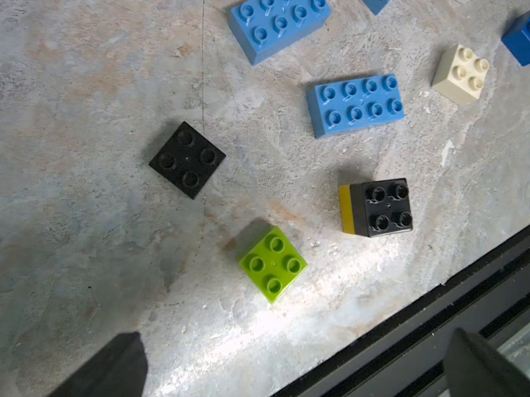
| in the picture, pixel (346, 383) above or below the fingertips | below |
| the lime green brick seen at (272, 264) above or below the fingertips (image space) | above |
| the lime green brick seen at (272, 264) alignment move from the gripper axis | 13 mm to the left / 49 mm down |
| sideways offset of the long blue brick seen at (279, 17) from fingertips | 10 mm to the left |
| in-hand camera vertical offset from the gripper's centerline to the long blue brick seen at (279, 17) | 75 mm up |
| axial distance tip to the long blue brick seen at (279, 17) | 165 mm |
